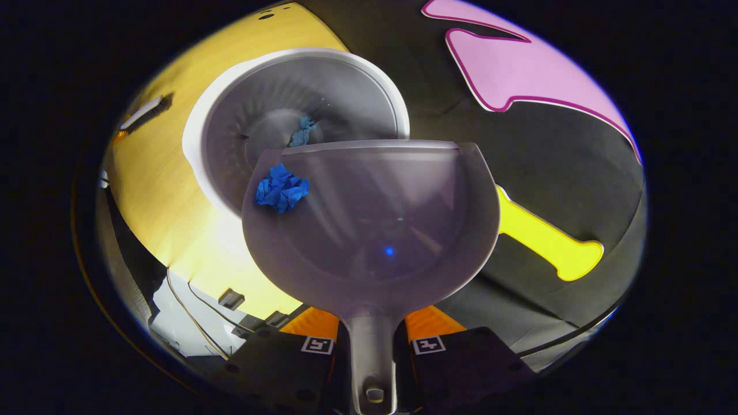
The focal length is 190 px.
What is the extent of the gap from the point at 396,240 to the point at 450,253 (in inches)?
1.94

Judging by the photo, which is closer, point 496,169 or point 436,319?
point 436,319

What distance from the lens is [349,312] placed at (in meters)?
0.10

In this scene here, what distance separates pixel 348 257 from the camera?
0.15 meters

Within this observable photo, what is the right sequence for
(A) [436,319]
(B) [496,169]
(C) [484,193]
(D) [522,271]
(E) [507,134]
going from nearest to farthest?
(A) [436,319]
(C) [484,193]
(E) [507,134]
(B) [496,169]
(D) [522,271]

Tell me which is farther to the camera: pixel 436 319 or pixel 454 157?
pixel 454 157

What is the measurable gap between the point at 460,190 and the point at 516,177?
0.17m

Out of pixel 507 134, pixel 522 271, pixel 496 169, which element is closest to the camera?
pixel 507 134

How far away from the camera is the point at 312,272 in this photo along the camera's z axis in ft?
0.45

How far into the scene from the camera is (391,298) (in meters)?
0.12

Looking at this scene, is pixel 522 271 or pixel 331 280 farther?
pixel 522 271

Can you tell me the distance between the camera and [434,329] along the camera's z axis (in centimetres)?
7.7

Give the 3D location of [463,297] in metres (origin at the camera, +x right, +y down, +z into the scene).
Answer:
(0.347, 0.360, 0.557)

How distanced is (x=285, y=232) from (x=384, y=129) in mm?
189

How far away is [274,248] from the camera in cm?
13.3

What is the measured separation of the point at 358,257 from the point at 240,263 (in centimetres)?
38.0

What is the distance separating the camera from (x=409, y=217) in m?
0.16

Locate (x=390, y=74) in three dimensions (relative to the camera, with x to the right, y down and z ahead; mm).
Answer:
(44, -334, 287)

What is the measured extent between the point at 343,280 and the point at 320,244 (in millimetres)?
41

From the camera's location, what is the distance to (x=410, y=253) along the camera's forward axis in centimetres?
15.2

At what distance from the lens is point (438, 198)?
0.528 ft

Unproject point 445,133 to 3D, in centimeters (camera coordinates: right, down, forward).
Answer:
(14.6, -17.2, 30.6)

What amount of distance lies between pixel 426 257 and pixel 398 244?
28 mm
